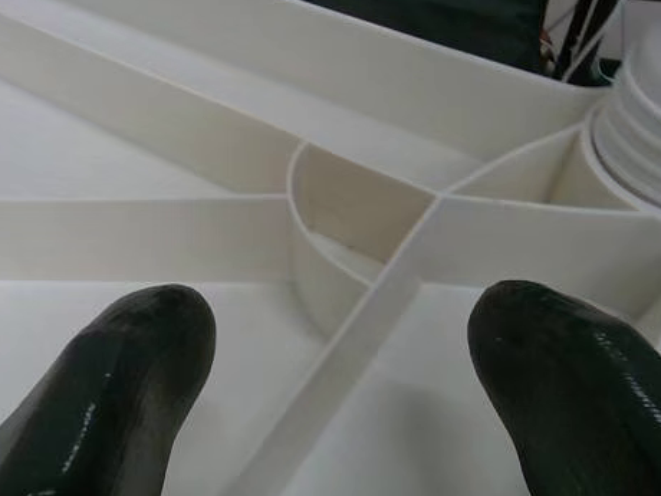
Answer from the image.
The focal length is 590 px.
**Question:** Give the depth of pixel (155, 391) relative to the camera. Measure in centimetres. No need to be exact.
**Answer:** ~7 centimetres

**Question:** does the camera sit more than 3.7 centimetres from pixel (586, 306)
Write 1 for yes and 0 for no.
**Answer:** 1

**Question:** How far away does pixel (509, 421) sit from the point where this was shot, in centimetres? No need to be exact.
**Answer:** ~9 centimetres

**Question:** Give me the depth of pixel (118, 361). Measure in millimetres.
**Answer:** ~65 millimetres

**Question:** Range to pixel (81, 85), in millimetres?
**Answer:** ~204 millimetres

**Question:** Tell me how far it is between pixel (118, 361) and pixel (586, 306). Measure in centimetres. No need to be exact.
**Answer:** ~6 centimetres

